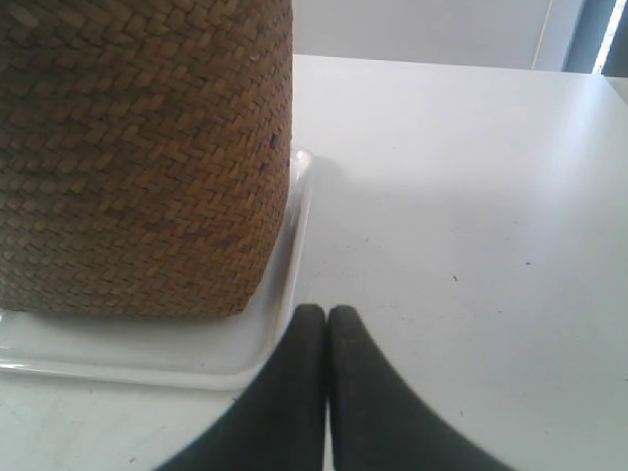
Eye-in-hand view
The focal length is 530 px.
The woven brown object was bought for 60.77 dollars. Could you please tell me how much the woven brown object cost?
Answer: The woven brown object cost 60.77 dollars.
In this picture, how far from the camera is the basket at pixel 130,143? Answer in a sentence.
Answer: Its depth is about 23.3 centimeters.
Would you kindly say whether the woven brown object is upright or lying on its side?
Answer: It appears upright
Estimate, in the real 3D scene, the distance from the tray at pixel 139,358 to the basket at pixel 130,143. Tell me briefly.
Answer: About 14.4 centimeters.
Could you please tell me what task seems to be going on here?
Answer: Possibly handling a woven item
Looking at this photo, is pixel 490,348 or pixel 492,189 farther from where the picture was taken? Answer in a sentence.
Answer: The more distant is pixel 492,189.
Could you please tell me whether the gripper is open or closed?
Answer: It appears closed
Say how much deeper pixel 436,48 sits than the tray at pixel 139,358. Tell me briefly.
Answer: About 59.4 centimeters further away.
